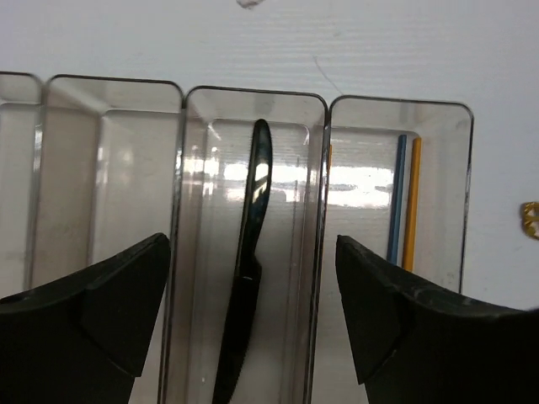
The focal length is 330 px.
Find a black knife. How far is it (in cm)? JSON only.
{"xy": [242, 303], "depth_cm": 23.3}
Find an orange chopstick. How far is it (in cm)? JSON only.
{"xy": [408, 248], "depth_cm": 23.2}
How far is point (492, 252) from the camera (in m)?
0.235
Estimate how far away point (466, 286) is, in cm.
23.5
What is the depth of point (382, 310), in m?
0.085
